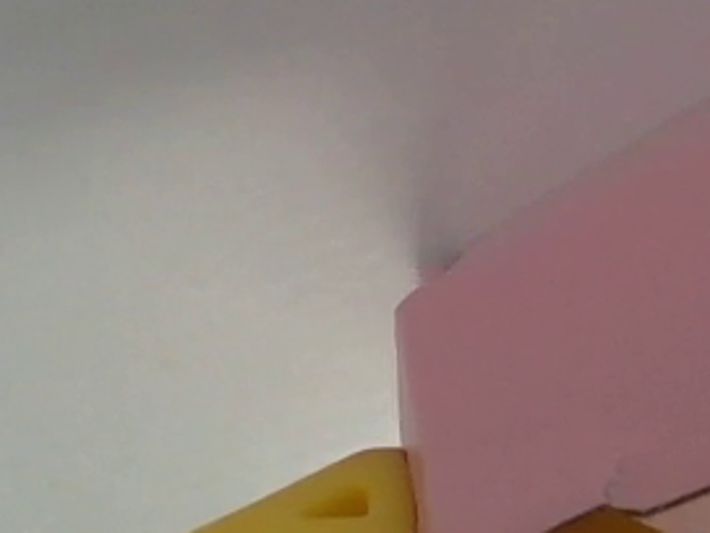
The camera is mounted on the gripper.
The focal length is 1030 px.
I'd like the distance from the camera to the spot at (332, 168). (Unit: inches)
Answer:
7.7 inches
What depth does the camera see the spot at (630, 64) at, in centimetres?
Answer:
18.9 centimetres
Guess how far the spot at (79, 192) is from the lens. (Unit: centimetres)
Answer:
19.6 centimetres
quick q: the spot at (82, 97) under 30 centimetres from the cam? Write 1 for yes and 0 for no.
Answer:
1
